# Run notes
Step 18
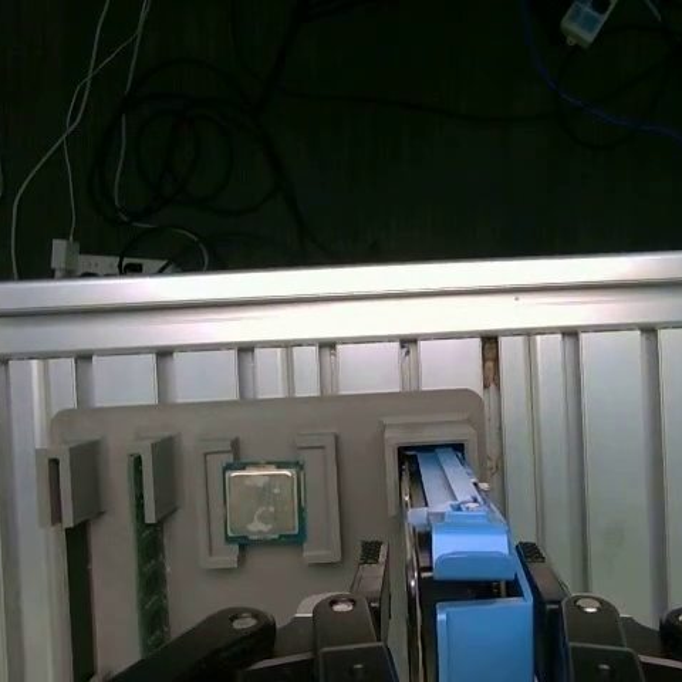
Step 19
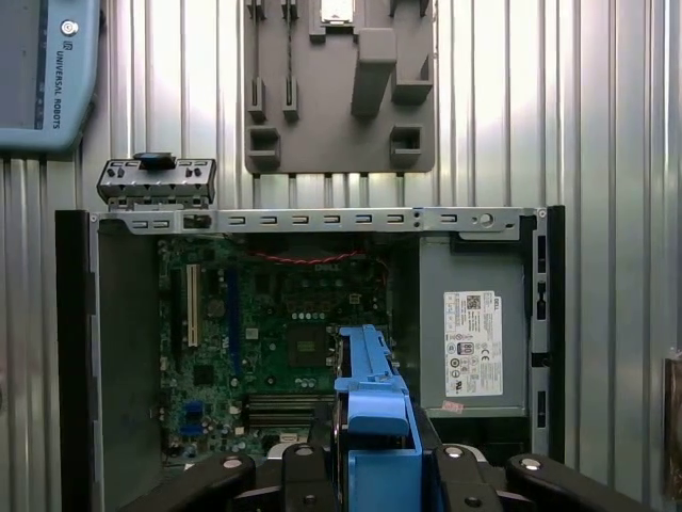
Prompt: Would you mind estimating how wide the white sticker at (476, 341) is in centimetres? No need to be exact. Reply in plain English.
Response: Side to side, the width of the white sticker at (476, 341) is about 4 centimeters.

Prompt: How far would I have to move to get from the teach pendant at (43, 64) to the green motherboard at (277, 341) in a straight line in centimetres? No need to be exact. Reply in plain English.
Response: A string stretched from the teach pendant at (43, 64) to the green motherboard at (277, 341) would measure 37 centimeters.

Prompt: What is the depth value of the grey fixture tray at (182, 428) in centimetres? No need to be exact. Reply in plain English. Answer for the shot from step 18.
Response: Seen from the camera, the grey fixture tray at (182, 428) lies at a depth of 26 centimeters.

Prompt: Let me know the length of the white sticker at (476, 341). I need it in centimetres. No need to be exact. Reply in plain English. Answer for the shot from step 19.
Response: Judging from the image, the white sticker at (476, 341) is about 8 centimeters long.

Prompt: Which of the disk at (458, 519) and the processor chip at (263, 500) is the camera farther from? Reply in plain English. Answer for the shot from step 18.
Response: Of the disk at (458, 519) and the processor chip at (263, 500), the one farther from the camera is the processor chip.

